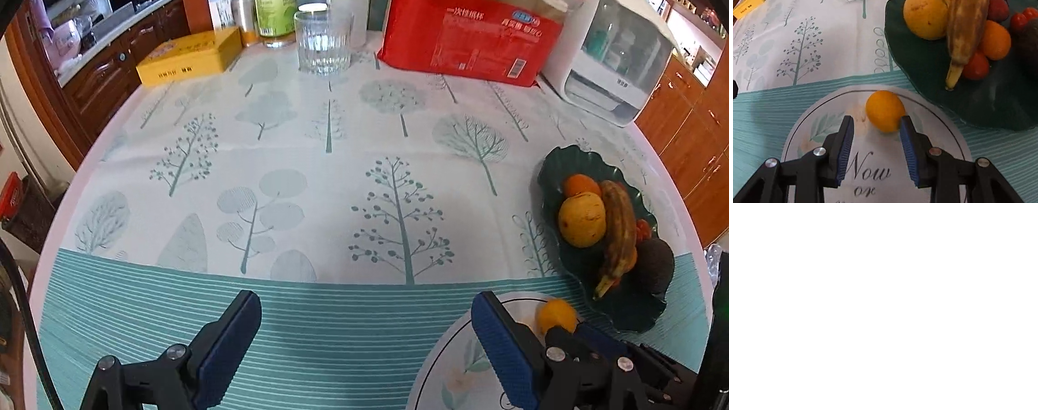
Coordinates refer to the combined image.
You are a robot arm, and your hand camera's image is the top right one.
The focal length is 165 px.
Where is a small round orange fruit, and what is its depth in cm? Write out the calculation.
Location: (885, 114)
Endpoints: (876, 128), (892, 92)
Span in the image = √((892 − 876)² + (128 − 92)²) = 39 px
True span ≈ 3.2 cm
Depth = focal length × true span ÷ span in the image = 165 × 3.2 ÷ 39 = 13.5 cm
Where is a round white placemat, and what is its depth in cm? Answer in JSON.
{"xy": [880, 157], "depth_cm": 13.5}
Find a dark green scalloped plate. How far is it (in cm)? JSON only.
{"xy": [1010, 107], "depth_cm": 10.7}
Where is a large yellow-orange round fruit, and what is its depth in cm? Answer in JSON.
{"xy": [925, 12], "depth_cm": 13.1}
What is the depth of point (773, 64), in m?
0.232
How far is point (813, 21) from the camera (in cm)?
24.9
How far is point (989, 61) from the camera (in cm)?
13.7
